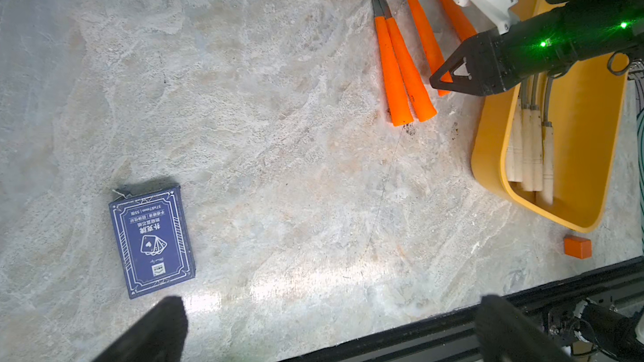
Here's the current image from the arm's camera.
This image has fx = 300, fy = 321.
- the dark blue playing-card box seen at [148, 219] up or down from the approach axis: down
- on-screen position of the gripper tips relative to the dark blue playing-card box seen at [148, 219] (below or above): below
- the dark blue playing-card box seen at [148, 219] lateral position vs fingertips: 7.1in to the left
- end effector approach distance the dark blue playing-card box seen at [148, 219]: 6.5in
